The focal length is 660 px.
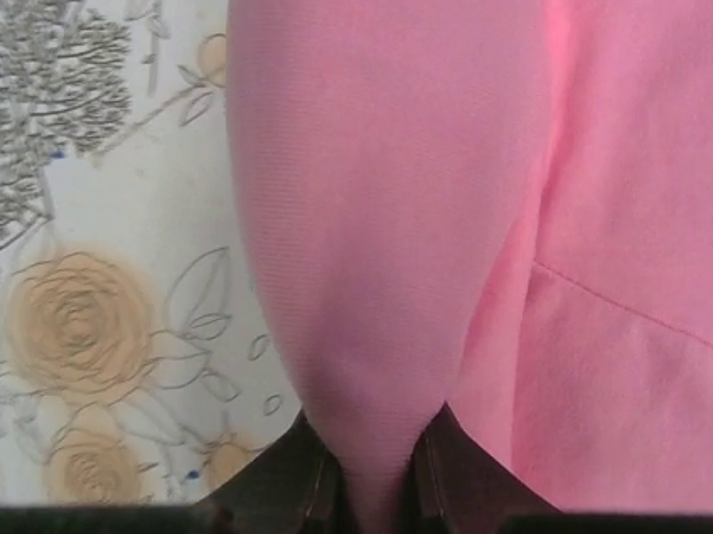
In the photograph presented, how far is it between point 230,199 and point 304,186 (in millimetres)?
67

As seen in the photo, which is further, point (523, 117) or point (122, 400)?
point (122, 400)

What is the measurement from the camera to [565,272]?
155mm

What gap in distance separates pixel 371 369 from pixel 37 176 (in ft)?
0.380

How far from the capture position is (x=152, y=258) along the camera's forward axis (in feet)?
0.562

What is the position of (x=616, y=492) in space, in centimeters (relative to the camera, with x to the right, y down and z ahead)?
(6.4, 5.6, 15.8)

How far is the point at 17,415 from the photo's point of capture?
0.584ft

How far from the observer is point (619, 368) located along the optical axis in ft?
0.510

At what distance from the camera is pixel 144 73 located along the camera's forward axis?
16.7cm

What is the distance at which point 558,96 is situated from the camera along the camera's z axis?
15.1cm

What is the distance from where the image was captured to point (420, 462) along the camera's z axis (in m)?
0.094

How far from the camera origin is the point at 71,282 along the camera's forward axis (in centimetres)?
17.4

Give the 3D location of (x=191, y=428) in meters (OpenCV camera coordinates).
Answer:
(-0.043, 0.043, 0.174)

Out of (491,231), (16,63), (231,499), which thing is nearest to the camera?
(231,499)

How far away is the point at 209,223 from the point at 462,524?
0.386 ft

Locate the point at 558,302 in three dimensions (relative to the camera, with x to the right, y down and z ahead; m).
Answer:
(0.048, 0.008, 0.155)

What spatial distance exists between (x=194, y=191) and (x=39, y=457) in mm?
84

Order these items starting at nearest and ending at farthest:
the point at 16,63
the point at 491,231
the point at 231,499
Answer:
the point at 231,499 < the point at 491,231 < the point at 16,63

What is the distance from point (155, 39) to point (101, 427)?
0.100 m

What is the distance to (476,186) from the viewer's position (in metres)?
0.133

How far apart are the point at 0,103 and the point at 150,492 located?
10.7cm

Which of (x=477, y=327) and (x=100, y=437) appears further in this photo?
(x=100, y=437)

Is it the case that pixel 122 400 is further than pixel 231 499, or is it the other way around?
pixel 122 400
